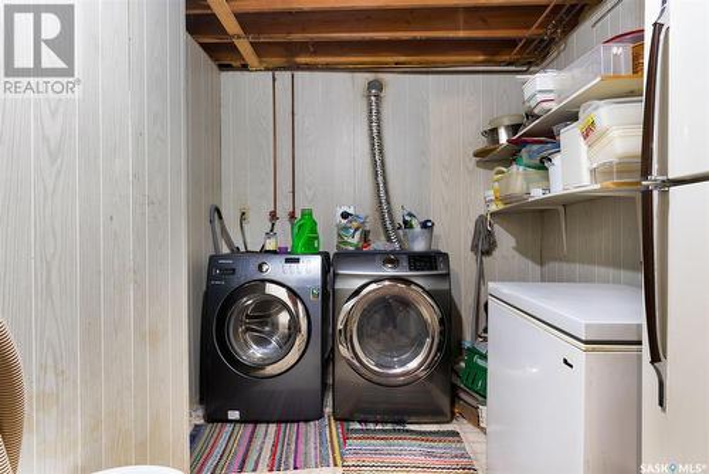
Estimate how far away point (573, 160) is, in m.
1.43
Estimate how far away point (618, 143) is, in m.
1.17
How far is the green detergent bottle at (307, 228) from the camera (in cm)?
259.0
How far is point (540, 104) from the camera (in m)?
1.73
